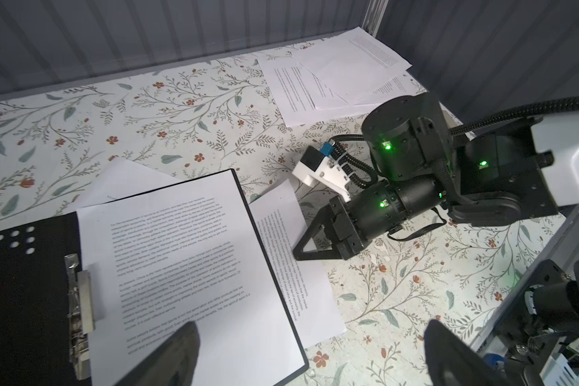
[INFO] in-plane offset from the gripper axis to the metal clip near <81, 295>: left: 25.9 cm, down: 11.5 cm
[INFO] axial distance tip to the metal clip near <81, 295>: 12.9 cm
